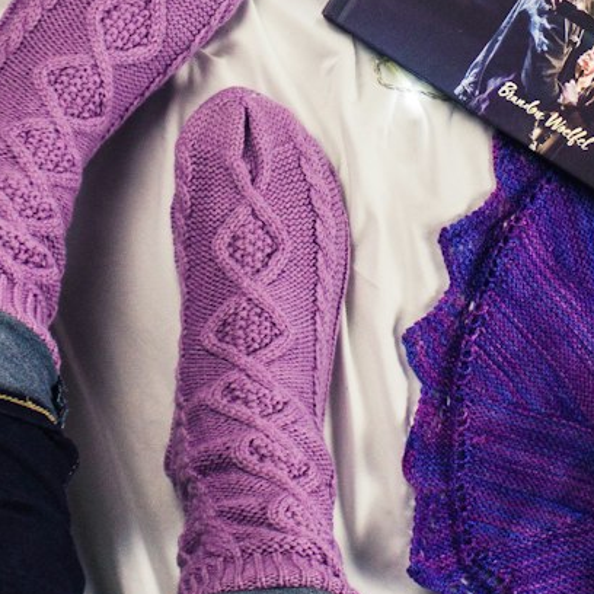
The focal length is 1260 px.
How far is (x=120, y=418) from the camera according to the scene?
0.85 meters

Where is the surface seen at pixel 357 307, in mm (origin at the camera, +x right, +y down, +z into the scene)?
(40, 7, 854)

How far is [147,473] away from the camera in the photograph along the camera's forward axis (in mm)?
848

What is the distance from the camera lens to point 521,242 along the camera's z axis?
0.81m

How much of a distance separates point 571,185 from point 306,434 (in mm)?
234

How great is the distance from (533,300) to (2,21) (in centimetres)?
39

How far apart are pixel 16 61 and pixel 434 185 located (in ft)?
0.95

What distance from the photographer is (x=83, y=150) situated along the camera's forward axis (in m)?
0.85

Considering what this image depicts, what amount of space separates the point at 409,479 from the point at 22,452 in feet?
0.80

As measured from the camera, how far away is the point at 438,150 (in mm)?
837

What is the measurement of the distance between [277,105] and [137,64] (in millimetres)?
98

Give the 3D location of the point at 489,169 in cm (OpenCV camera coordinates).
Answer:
(13, -8, 84)

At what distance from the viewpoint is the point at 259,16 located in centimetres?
86

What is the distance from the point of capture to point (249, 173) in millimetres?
828

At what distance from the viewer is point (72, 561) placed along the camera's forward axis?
0.74m

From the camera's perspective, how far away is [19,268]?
2.61 ft

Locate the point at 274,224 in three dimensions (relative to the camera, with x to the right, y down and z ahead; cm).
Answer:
(-1, -5, 84)

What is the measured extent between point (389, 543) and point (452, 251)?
7.6 inches
